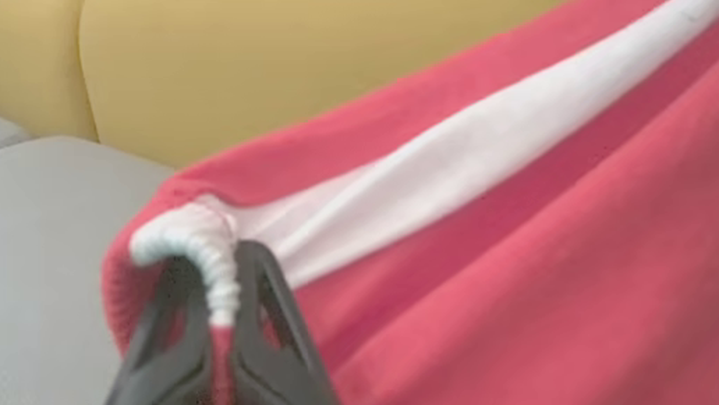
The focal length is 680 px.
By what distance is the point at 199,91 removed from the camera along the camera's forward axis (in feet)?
3.660

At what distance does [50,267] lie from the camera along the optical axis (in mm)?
762

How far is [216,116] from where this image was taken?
1.107 m

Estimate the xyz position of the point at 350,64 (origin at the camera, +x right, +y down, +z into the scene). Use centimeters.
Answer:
(-1.3, -17.1, 86.4)

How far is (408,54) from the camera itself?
0.798 m

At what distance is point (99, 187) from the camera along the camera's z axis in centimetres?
101.1

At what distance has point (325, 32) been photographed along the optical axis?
881 millimetres

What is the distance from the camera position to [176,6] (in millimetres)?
1125

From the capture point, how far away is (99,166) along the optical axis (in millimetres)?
1138

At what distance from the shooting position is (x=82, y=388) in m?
0.563
